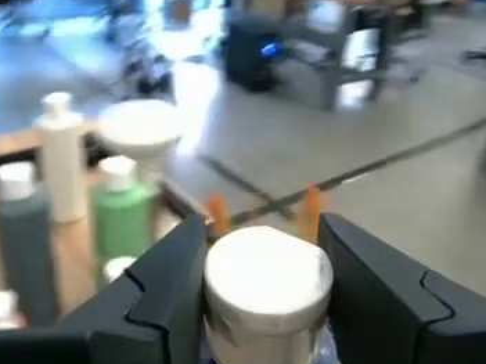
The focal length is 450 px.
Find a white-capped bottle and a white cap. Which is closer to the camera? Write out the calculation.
White-capped bottle: pixel (60, 123), depth ~ 51.8 cm
White cap: pixel (14, 173), depth ~ 36.8 cm
Depths: 36.8 < 51.8
Closer to the camera: white cap
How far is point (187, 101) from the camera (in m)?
3.337
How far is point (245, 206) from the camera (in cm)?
214.5
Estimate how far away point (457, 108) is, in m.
3.602
